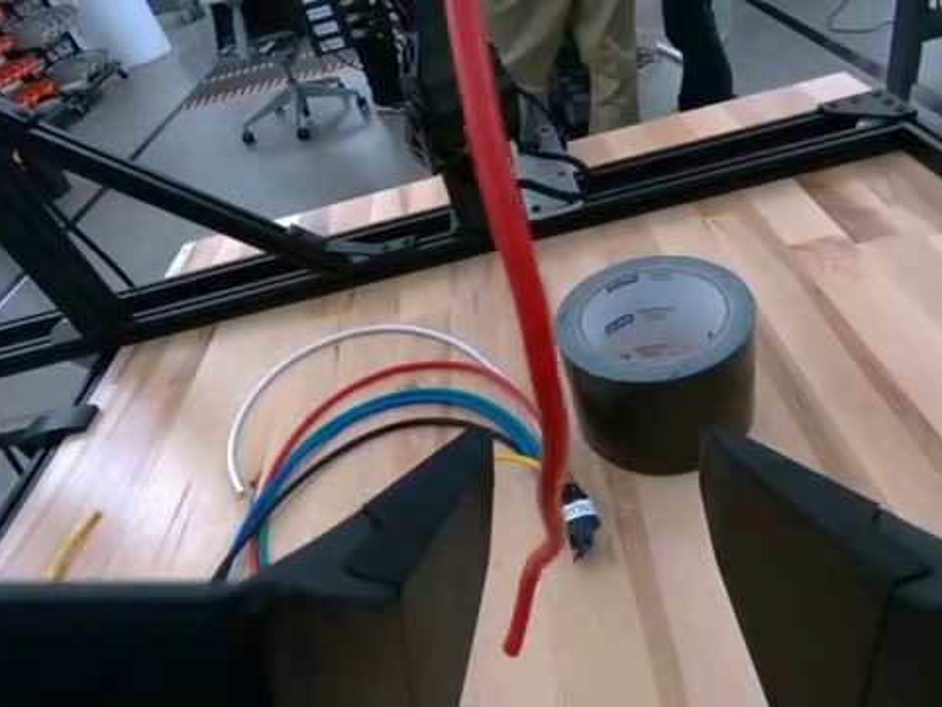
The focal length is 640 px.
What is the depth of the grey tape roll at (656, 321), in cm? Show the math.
Actual span ≈ 12.4 cm
Edges: (656, 258), (656, 474)
Span in the image = 474 - 258 = 216 px
Depth = focal length · actual span / span in the image = 640 · 12.4 / 216 = 36.7 cm
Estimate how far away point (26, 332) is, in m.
0.610
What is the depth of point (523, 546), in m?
0.334
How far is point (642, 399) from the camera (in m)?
0.312
